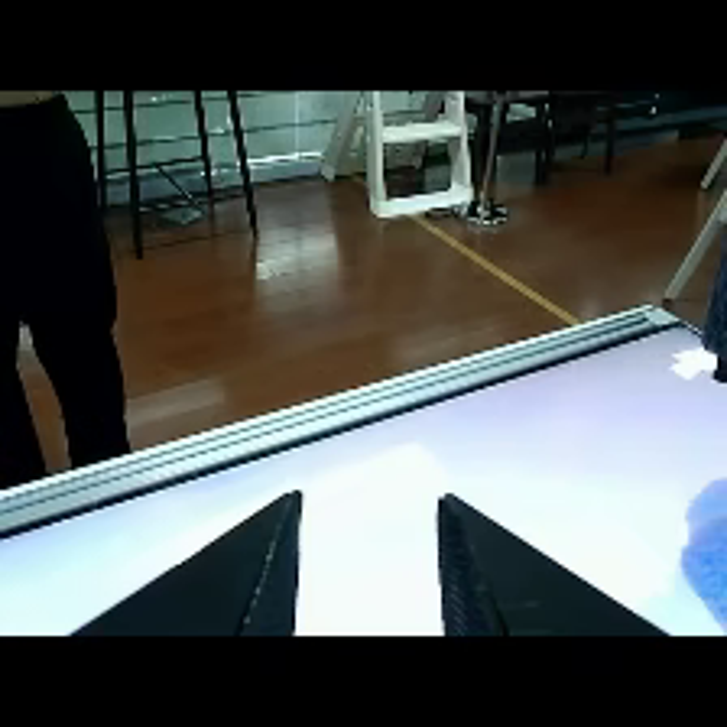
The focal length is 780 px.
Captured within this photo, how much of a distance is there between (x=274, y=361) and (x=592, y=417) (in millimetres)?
1635

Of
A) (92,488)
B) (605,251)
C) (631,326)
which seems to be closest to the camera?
(92,488)

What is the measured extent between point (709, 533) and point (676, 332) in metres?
0.442

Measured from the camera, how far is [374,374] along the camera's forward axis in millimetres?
2479

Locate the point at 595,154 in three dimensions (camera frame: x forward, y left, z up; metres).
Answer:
(4.587, -1.463, 1.337)

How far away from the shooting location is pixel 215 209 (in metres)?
3.637

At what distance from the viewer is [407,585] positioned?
74.4cm

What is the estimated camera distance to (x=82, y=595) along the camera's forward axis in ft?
2.389

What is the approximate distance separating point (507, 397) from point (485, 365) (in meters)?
0.080

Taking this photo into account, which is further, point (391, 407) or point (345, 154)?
point (345, 154)

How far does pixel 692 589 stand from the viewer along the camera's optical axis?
2.475 ft

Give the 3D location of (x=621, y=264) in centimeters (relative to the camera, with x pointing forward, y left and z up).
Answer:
(325.3, -114.6, 48.5)

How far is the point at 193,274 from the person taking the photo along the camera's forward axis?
10.039 feet

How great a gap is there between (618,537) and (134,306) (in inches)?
90.82

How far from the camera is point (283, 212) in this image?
3633 millimetres

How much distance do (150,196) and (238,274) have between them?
922 millimetres

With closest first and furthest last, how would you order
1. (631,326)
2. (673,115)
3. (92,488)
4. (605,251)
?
1. (92,488)
2. (631,326)
3. (605,251)
4. (673,115)

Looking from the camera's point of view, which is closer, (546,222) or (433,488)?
(433,488)

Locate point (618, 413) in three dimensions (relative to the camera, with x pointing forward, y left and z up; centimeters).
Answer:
(99.5, -34.6, -4.3)

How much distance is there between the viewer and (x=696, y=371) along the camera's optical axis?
1.083m

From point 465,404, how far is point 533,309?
1.979 meters

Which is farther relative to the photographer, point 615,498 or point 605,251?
point 605,251

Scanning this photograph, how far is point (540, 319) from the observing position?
111.11 inches
